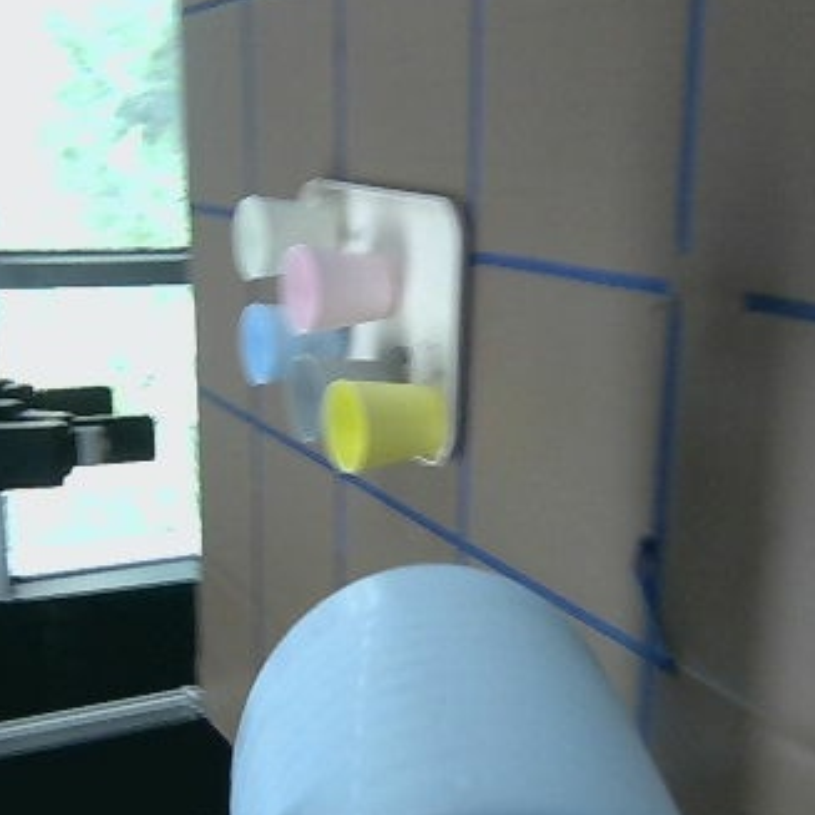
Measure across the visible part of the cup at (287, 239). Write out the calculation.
Actual span ≈ 10.3 cm
Edge pixels: (233, 239), (340, 239)
Span in pixels = 340 − 233 = 107 px
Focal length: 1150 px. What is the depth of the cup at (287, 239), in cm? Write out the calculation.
Depth = focal length × actual span / span in pixels = 1150 × 10.3 / 107 = 110.7 cm
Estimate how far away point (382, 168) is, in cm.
101.5
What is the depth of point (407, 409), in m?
0.935
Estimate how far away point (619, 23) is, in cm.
71.5
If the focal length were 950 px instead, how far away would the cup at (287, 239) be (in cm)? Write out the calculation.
Depth = focal length × actual span / span in pixels = 950 × 10.3 / 107 = 91.4 cm
